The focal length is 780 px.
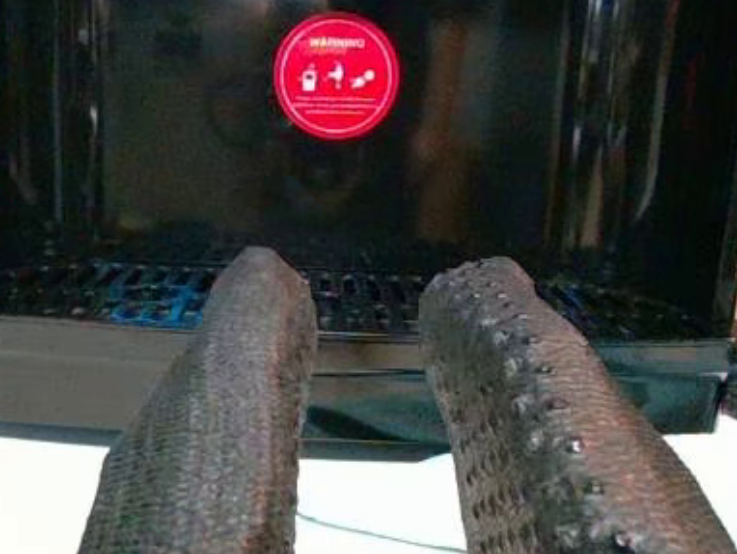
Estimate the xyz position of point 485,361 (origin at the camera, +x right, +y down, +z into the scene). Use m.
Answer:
(0.012, 0.009, 0.082)

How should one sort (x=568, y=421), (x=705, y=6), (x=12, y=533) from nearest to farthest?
(x=568, y=421) → (x=12, y=533) → (x=705, y=6)

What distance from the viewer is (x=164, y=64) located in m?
0.281

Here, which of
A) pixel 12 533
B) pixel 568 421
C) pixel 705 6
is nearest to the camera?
pixel 568 421

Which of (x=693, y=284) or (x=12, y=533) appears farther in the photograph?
(x=693, y=284)

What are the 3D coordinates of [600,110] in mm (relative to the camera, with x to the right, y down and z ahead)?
(87, -63, 291)

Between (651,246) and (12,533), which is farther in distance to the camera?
(651,246)

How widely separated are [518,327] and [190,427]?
0.035 metres

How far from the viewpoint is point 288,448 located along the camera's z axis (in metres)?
0.067

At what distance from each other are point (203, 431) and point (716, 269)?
0.839ft

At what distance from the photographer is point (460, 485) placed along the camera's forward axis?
91 millimetres

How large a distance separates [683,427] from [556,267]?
7.5 centimetres

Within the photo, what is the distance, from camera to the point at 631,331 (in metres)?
0.273

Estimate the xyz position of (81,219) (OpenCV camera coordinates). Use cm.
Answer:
(-11.4, -2.3, 29.6)

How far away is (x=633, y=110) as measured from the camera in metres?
0.286

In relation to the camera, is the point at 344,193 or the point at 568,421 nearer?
the point at 568,421

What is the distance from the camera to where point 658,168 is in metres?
0.286

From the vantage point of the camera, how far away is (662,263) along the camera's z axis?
0.292 m

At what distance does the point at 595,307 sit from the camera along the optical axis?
0.291 meters

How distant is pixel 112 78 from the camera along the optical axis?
28.1cm

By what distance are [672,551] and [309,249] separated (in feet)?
0.837

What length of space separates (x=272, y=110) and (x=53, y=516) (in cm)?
15.9
